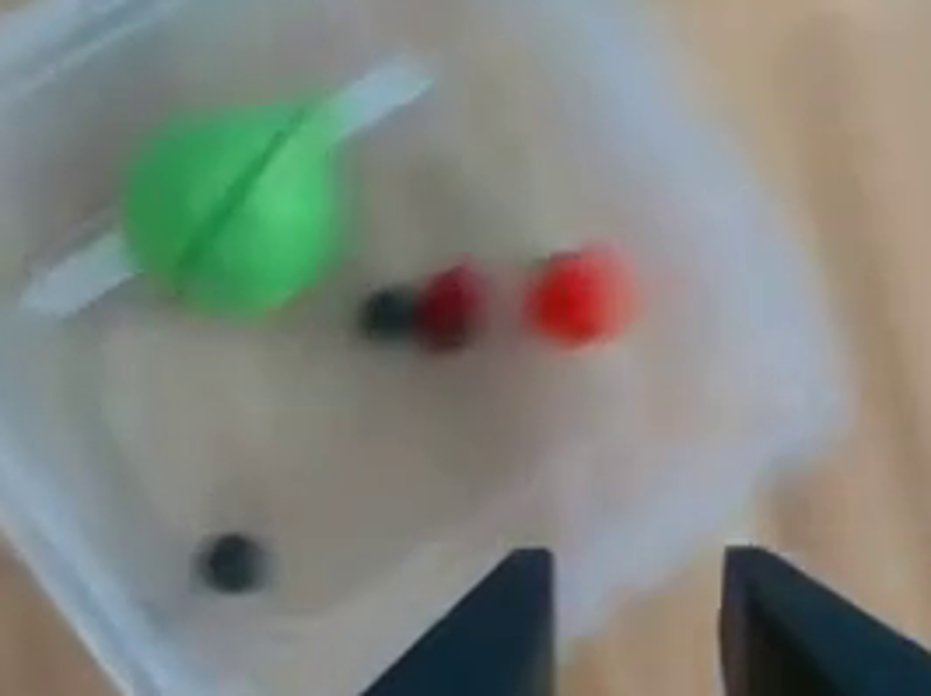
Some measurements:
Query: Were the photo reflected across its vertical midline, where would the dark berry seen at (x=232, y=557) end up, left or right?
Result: right
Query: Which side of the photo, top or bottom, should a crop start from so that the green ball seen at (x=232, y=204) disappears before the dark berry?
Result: top
